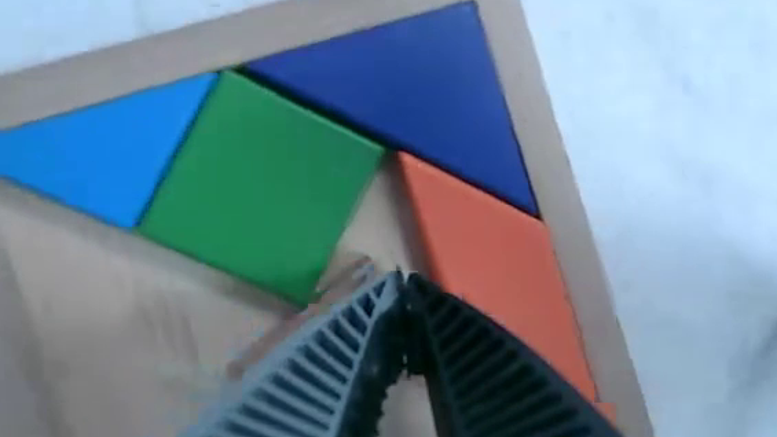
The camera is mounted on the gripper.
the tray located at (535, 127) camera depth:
13.5 cm
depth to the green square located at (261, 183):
12.3 cm
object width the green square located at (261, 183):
3.5 cm
